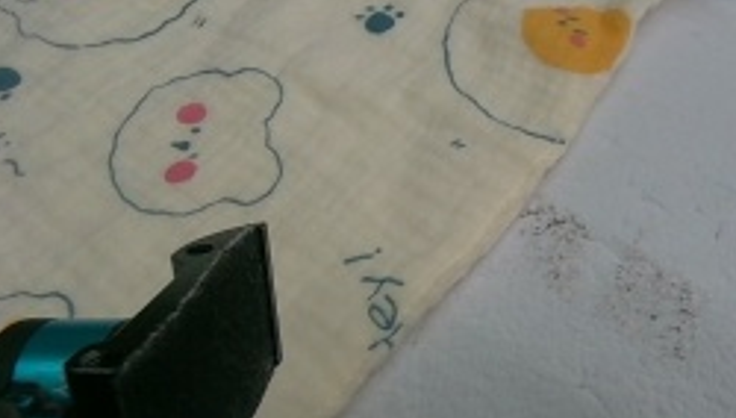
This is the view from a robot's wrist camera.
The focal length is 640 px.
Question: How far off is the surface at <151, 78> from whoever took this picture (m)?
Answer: roughly 0.210 m

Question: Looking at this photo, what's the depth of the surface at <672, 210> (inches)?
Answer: roughly 6.1 in

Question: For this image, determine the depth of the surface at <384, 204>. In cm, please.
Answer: roughly 16.8 cm

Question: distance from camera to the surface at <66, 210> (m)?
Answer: roughly 0.180 m

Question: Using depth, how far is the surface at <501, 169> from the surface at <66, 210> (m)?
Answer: roughly 0.115 m

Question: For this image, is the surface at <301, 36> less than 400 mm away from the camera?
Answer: yes

